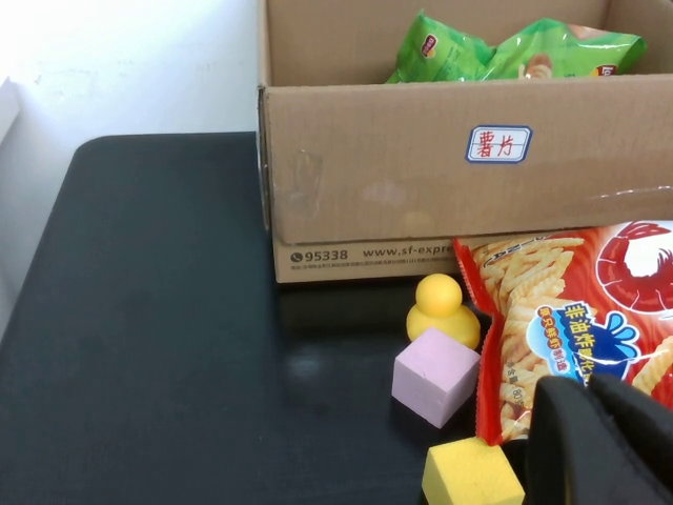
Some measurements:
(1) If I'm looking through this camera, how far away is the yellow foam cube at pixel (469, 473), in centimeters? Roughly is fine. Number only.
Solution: 31
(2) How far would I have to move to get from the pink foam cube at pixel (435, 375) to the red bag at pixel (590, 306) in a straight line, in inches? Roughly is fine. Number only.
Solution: 4
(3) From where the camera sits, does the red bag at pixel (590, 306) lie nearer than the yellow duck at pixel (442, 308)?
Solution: yes
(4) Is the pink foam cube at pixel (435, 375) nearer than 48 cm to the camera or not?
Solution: yes
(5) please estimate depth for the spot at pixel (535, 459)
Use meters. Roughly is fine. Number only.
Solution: 0.11
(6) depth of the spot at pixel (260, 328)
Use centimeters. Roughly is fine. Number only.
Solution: 43
